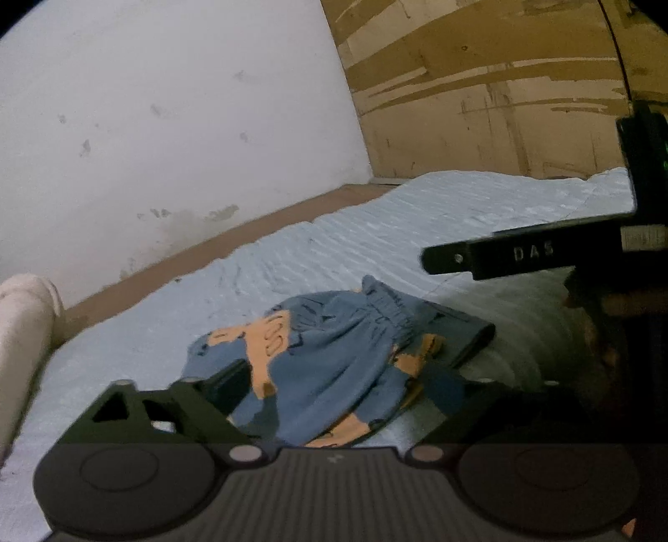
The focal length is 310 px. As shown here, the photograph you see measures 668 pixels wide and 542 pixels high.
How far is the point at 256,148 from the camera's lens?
4.501 feet

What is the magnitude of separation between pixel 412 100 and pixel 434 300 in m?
1.127

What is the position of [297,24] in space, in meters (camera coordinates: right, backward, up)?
(-0.228, -1.202, 1.419)

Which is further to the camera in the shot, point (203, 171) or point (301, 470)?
point (203, 171)

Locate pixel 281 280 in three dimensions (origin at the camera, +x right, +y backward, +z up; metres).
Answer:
(-0.092, -0.476, 0.010)

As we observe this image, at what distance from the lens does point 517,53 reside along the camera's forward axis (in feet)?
1.843

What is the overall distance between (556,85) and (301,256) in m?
0.784

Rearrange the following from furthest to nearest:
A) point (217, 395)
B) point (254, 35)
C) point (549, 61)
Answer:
point (254, 35) → point (549, 61) → point (217, 395)

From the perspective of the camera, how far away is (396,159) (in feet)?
4.528

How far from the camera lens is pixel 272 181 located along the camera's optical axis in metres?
1.456

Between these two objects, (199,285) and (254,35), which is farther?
(254,35)

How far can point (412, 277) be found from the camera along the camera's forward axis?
1.124ft

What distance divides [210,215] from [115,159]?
0.596 metres

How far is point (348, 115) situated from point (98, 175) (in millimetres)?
1343

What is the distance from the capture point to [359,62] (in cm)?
123.1

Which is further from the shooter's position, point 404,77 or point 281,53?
point 281,53

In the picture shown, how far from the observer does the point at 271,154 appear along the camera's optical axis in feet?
4.620

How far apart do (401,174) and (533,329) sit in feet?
4.374

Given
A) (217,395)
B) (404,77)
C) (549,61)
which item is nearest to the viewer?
(217,395)

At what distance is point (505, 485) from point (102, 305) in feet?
4.413

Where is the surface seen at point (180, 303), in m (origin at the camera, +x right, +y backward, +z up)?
(-0.296, -0.521, -0.030)

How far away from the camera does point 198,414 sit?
75 millimetres

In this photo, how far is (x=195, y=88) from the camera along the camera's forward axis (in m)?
1.151
